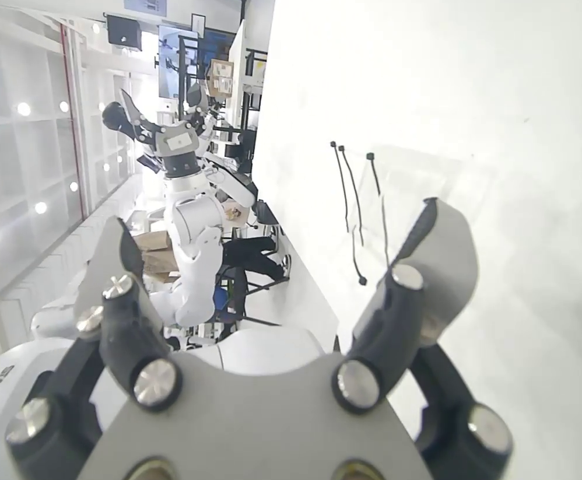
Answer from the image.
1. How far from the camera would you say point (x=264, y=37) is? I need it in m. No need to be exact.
2.8
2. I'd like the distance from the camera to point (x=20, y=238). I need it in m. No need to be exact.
4.0
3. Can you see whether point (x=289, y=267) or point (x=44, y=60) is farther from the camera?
point (x=44, y=60)
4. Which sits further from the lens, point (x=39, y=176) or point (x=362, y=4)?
point (x=39, y=176)
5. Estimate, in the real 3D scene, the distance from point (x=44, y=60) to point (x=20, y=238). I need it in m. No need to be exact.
3.2
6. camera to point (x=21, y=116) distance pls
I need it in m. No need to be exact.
3.7
